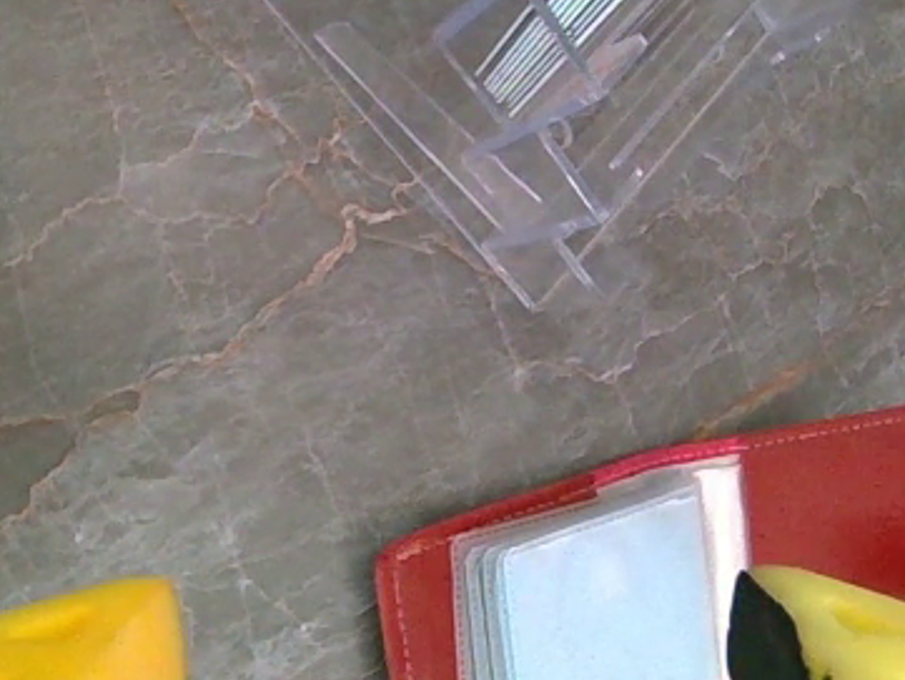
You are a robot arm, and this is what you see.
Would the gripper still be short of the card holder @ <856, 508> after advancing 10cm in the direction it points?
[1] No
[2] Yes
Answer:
2
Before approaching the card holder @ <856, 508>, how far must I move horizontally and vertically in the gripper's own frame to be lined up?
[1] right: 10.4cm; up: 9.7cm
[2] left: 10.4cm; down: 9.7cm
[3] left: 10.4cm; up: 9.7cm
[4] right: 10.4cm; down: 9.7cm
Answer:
4
